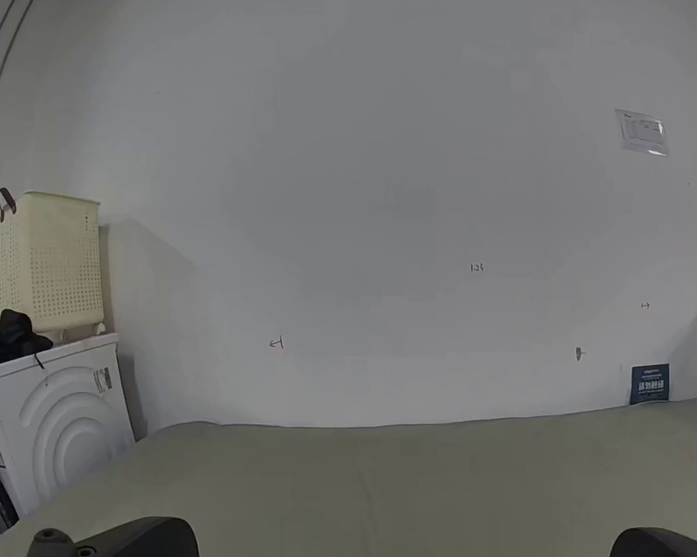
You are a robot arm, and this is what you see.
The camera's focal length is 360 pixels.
1. From the camera's point of view, which is nearer: the spot at pixel (545, 215) or the spot at pixel (245, 191)?
the spot at pixel (545, 215)
2. i need the depth for the spot at pixel (300, 338)
Answer in millimetres.
roughly 1140 mm
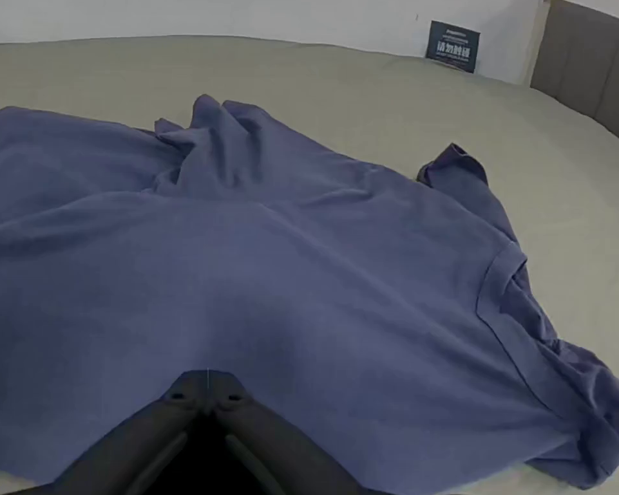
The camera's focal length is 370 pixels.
3. From the camera's point of view, which is nearer: the spot at pixel (502, 31) or the spot at pixel (446, 318)?
the spot at pixel (446, 318)
4. i need the depth for the spot at pixel (57, 249)
Answer in millimetres.
roughly 199 mm
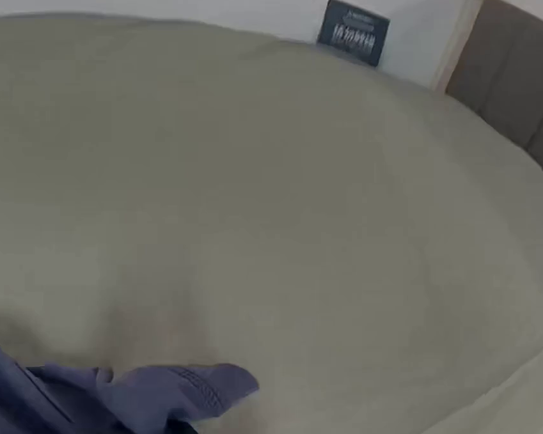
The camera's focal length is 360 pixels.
5. From the camera's point of view, which is nearer: the spot at pixel (380, 272) or the spot at pixel (99, 367)?
the spot at pixel (99, 367)
6. i need the depth for the spot at pixel (38, 319)
Answer in millimetres.
roughly 156 mm
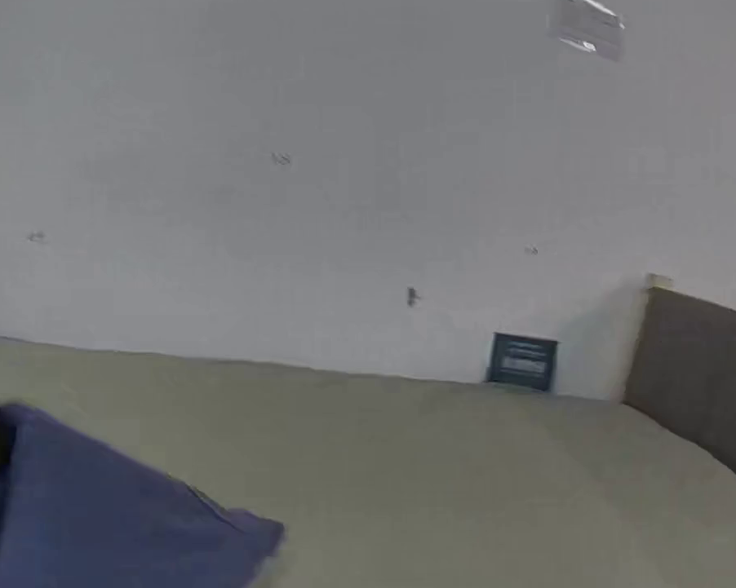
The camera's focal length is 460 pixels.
7. From the camera's point of view, which is nearer: the spot at pixel (618, 523) or the spot at pixel (720, 284)?
the spot at pixel (618, 523)
8. i need the depth for the spot at pixel (349, 559)
Answer in millimetres.
roughly 399 mm
